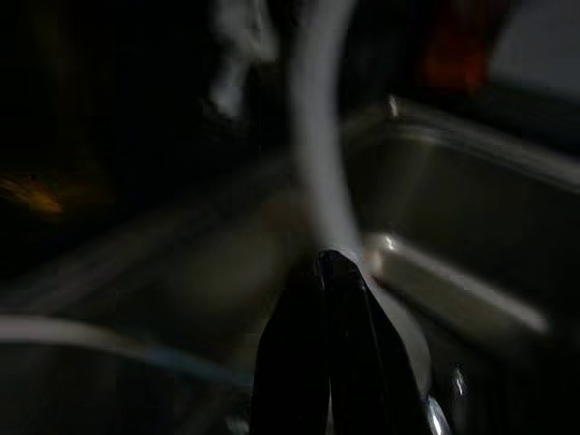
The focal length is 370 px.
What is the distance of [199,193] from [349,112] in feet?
0.756

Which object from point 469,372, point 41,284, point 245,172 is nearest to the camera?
point 41,284

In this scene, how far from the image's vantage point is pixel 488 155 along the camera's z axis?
16.98 inches

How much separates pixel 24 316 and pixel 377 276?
40.1cm

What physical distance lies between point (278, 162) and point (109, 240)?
155 millimetres

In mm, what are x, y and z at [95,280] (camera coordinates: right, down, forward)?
(-106, 35, 199)

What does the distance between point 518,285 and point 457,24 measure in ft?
1.097

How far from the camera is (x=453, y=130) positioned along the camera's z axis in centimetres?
44.5

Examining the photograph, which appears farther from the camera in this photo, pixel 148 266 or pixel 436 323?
pixel 436 323

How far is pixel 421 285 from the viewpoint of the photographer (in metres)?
0.491

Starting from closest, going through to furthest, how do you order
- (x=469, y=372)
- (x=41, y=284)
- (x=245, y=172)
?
(x=41, y=284) → (x=245, y=172) → (x=469, y=372)

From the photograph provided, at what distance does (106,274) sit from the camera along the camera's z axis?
204mm

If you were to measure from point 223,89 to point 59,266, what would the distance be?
16.6cm

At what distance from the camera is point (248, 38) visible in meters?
0.246

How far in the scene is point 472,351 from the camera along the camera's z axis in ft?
1.426

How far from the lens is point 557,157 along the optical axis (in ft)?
1.344

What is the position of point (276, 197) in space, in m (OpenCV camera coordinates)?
(-0.014, -0.016, 0.323)

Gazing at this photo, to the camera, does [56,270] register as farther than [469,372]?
No

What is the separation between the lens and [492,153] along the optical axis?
43.0 cm

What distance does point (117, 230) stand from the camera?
0.215m

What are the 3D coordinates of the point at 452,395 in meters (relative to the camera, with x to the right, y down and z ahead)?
(0.168, 0.189, 0.389)

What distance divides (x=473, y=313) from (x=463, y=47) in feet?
1.112

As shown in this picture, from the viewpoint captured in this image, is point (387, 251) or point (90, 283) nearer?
point (90, 283)
